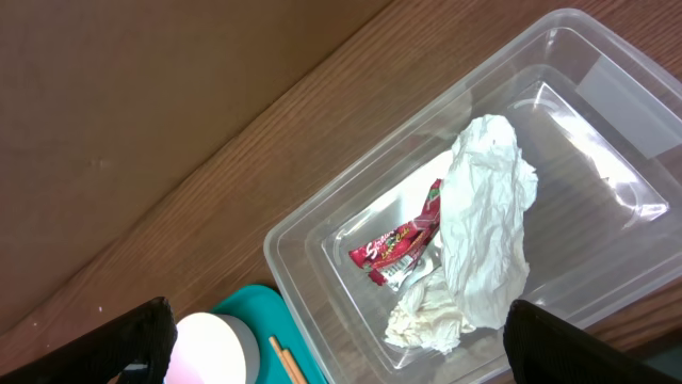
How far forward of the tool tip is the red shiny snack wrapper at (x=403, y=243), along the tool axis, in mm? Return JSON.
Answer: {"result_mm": 208}
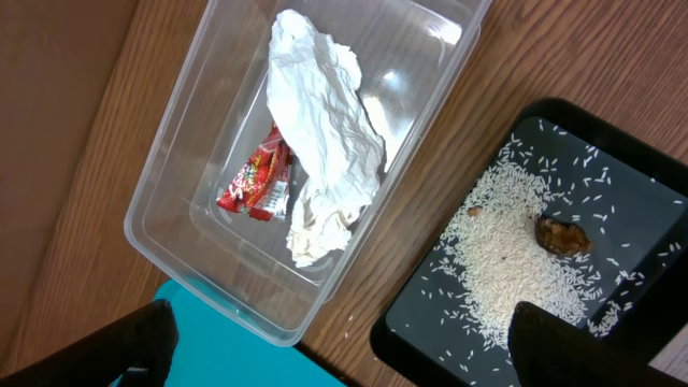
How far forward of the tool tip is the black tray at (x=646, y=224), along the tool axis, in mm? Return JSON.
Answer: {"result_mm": 182}
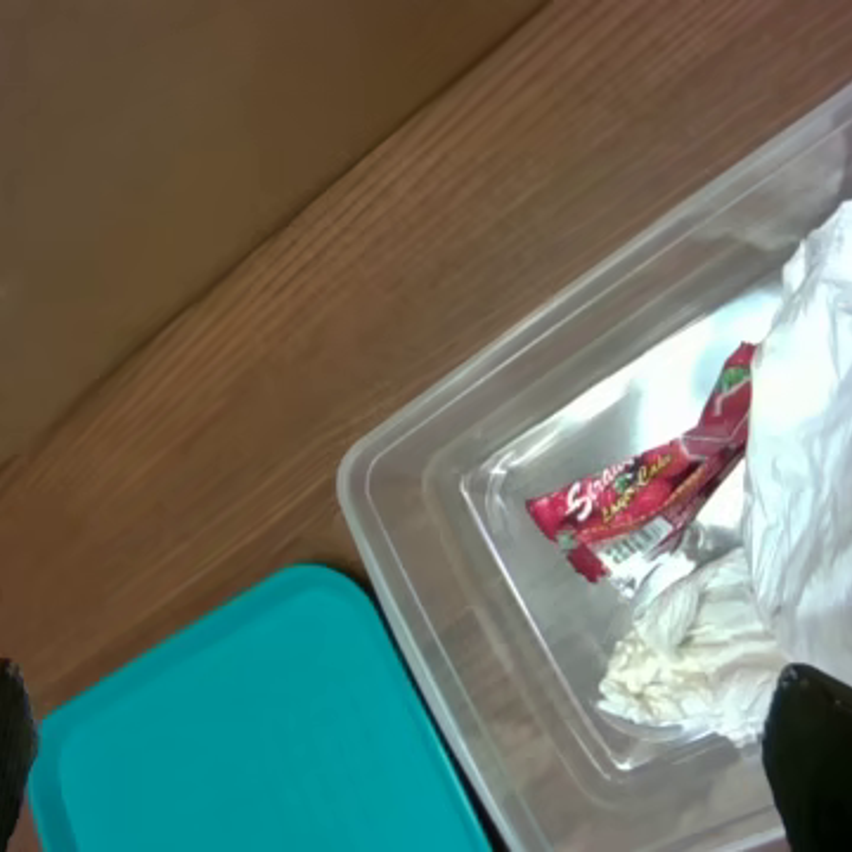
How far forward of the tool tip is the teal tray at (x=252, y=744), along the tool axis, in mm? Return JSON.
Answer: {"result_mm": 258}
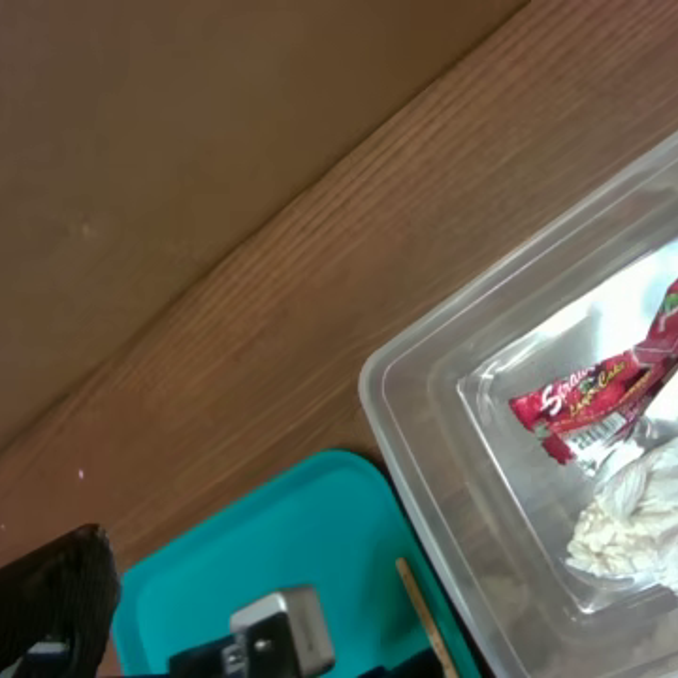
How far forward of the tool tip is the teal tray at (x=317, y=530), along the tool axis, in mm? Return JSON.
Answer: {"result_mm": 272}
